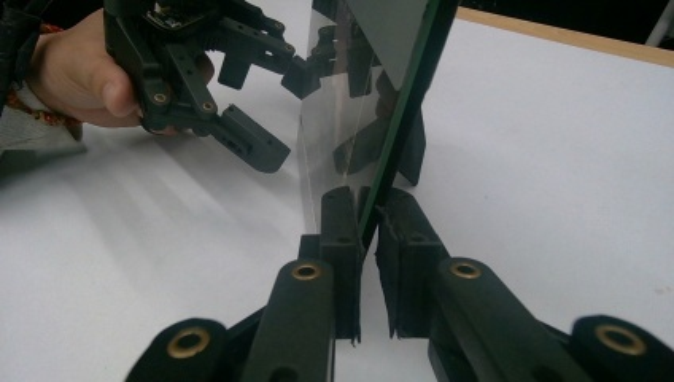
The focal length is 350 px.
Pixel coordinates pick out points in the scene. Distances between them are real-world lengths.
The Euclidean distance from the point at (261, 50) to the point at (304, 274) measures 19.2 cm.
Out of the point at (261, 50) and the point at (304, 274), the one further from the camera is the point at (261, 50).
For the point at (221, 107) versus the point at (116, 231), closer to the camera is the point at (116, 231).
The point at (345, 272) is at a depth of 7.8 cm.
